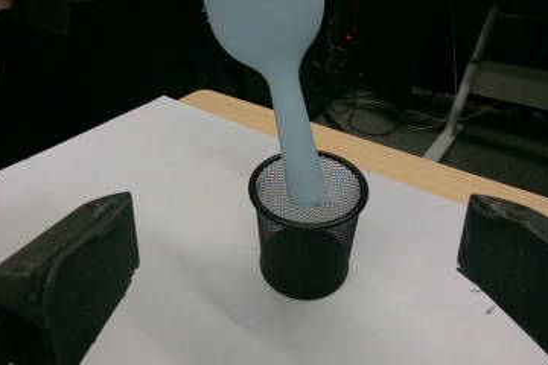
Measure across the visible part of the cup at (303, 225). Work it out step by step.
Physical size ≈ 7.2 cm
Edges: (259, 229), (356, 222)
Size in the image = √((356 - 259)² + (229 - 222)²) = 97 px
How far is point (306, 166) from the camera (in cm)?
21.9
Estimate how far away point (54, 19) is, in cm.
16.9
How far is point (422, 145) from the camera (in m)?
1.60
